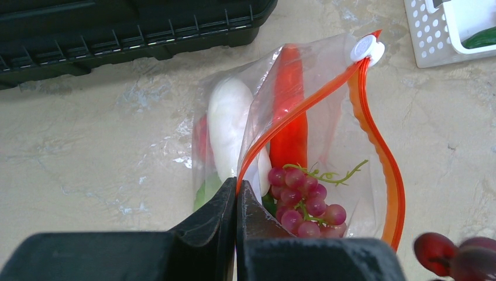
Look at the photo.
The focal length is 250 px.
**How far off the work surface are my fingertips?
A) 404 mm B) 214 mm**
B)

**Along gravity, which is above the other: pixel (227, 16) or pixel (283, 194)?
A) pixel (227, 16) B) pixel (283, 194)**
B)

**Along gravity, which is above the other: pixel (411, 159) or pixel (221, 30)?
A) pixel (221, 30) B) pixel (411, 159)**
A)

